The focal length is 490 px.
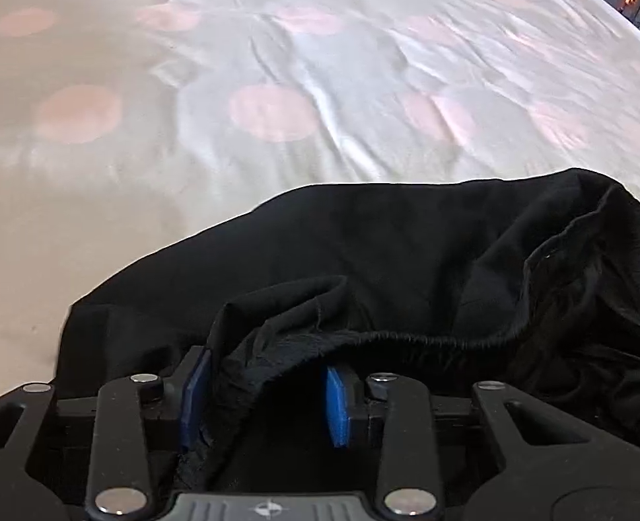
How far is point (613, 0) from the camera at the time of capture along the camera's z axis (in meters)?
2.908

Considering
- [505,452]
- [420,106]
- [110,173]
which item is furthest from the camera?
[420,106]

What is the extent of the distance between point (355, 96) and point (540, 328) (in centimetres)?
27.5

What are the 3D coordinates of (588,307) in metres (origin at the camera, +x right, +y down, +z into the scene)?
(0.125, 0.022, 0.203)

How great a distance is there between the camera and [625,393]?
20.3cm

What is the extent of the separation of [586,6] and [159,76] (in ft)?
2.968

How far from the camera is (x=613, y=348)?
0.681 ft

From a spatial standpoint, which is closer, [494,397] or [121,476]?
[121,476]

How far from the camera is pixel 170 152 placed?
1.049 ft

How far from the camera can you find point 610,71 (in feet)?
1.969

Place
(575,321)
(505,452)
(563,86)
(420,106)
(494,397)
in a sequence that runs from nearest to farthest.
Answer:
(505,452) → (494,397) → (575,321) → (420,106) → (563,86)

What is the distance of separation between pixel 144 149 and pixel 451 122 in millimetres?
259

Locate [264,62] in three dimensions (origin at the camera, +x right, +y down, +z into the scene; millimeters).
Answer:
(-47, -175, 410)

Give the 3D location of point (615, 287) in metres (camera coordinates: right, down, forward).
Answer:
(0.146, 0.014, 0.211)

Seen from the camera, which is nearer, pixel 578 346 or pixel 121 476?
pixel 121 476

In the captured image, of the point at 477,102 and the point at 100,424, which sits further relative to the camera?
the point at 477,102

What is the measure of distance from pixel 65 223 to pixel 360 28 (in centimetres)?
37.4

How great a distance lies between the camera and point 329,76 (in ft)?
1.365

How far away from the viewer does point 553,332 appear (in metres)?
0.199

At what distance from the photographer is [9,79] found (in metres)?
0.334

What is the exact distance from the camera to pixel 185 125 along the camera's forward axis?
340 mm

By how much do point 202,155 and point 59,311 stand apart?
0.146 m

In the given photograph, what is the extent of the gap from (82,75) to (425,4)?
444mm
